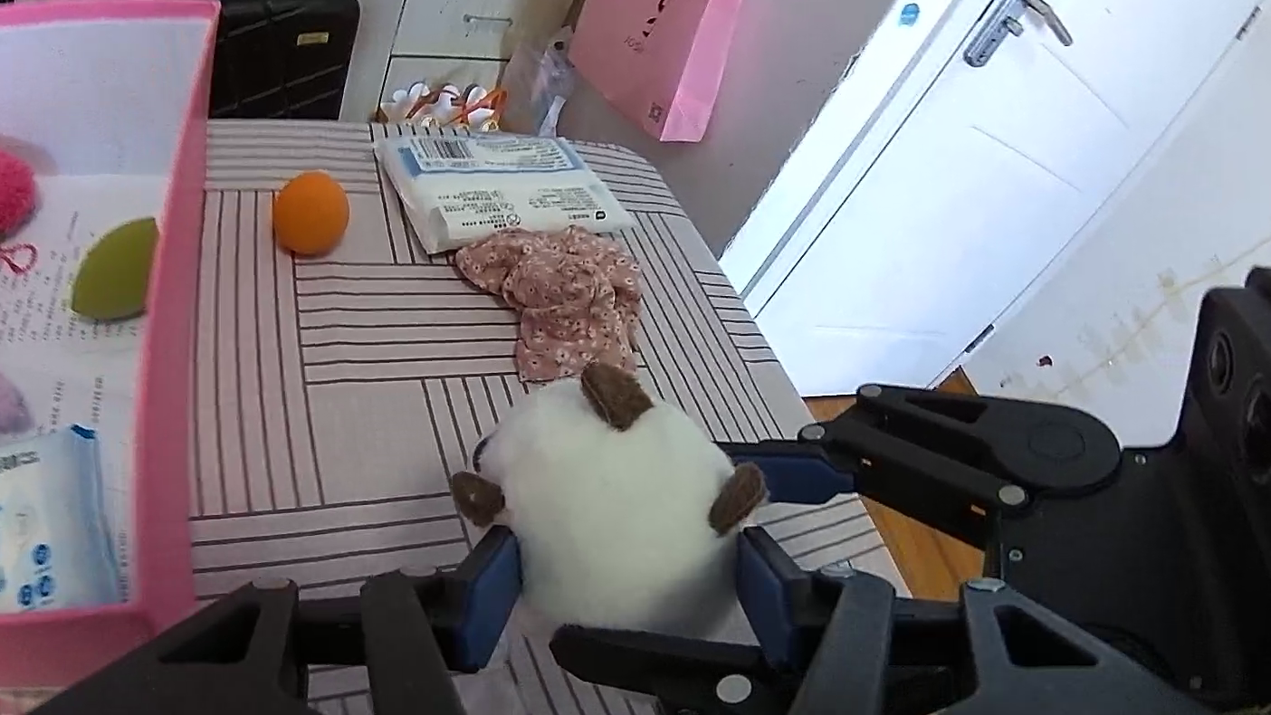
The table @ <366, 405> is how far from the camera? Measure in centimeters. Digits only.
28.3
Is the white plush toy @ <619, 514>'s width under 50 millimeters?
nope
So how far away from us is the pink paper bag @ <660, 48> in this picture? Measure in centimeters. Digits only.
90.9
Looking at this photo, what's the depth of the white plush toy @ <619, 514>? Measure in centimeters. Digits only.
15.0
